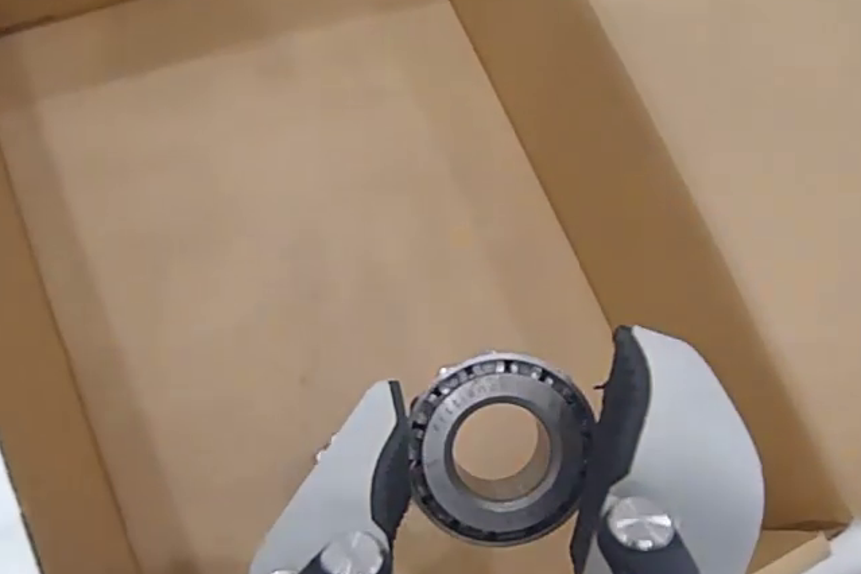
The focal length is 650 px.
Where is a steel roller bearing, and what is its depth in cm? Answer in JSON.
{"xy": [496, 528], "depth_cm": 12.3}
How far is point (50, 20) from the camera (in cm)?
25.5
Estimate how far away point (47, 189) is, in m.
0.241
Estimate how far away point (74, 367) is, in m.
0.228
